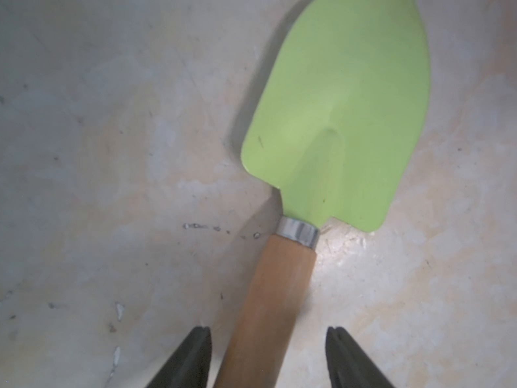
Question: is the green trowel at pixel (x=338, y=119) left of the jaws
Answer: No

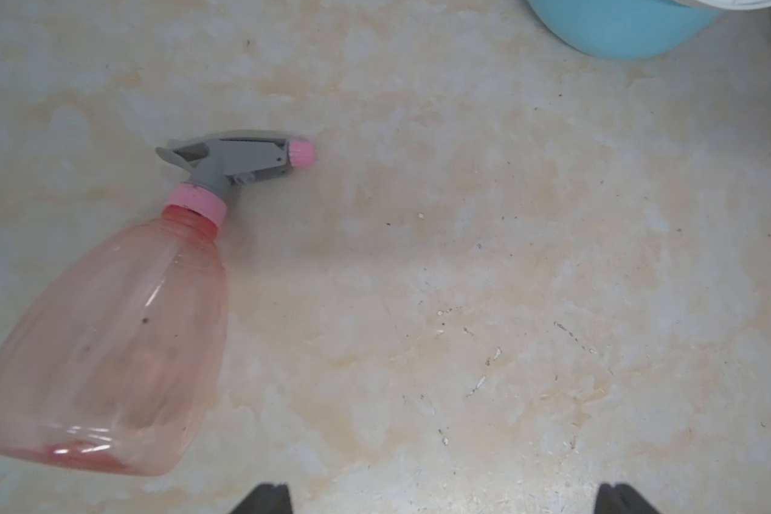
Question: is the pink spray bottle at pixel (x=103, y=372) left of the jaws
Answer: Yes

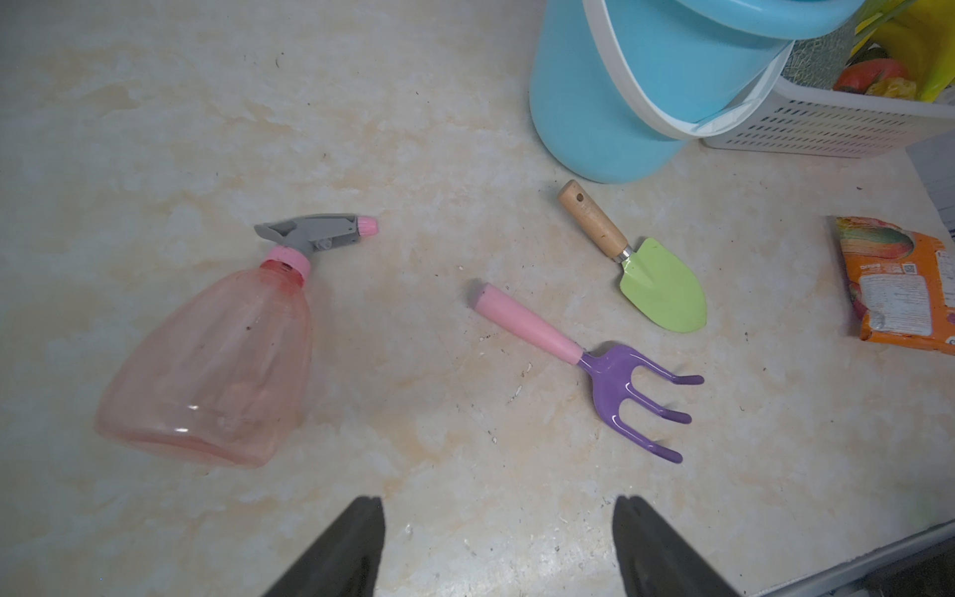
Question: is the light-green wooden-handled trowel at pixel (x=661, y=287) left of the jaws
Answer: No

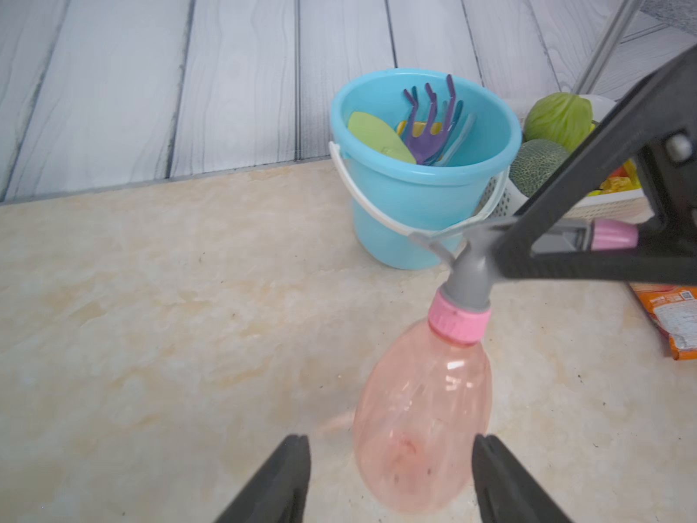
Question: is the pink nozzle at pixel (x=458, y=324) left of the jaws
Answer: No

